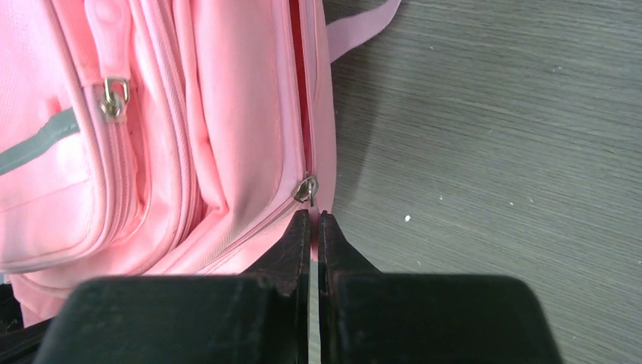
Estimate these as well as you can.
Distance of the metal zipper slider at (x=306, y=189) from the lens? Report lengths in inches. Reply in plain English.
5.4 inches.
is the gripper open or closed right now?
The gripper is closed, or very nearly so, with its fingertips together.
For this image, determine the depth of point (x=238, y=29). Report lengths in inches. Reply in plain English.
4.8 inches.
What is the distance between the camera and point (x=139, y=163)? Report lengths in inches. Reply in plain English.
Its depth is about 5.6 inches.
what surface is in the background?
a flat grey-brown surface
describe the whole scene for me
A pink bag with zippers and a grey stripe fills the left side of the view, resting on a plain grey-brown surface. A black two-fingered gripper reaches in from the bottom, its tips at a metal zipper pull on the bag. The right side of the surface is mostly bare apart from a few light specks.
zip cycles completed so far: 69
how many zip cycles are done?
69 cycles
